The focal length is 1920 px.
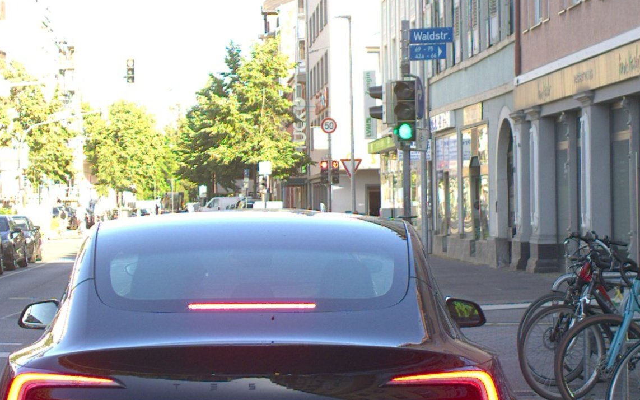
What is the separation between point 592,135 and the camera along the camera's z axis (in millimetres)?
35295

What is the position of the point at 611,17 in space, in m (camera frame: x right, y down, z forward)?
(4.88, -3.04, 32.39)

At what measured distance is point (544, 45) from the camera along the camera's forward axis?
38922 millimetres

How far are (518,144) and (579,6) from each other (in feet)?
26.3

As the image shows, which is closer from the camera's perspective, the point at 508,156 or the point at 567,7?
the point at 567,7

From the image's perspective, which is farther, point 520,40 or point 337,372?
point 520,40

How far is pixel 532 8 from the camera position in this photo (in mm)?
40492

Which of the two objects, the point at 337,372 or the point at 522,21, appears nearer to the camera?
the point at 337,372

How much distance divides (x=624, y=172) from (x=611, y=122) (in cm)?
86

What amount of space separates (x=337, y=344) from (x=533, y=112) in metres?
33.7

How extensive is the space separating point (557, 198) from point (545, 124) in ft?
7.42

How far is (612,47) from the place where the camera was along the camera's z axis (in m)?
31.8

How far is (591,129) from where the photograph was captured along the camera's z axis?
35246 millimetres

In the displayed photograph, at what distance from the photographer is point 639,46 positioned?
30052mm

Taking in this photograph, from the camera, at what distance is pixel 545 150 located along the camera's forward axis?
3919 cm

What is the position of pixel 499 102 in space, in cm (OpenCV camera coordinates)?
(417, -227, 4499)

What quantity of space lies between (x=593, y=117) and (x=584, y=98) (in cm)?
60

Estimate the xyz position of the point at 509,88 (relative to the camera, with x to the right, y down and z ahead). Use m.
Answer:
(4.26, -2.48, 43.43)

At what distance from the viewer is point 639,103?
1190 inches

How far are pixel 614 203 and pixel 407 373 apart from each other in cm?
2723

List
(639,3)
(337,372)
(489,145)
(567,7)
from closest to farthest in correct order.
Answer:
(337,372)
(639,3)
(567,7)
(489,145)

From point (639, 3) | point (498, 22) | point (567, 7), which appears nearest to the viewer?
point (639, 3)

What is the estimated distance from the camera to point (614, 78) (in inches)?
1237
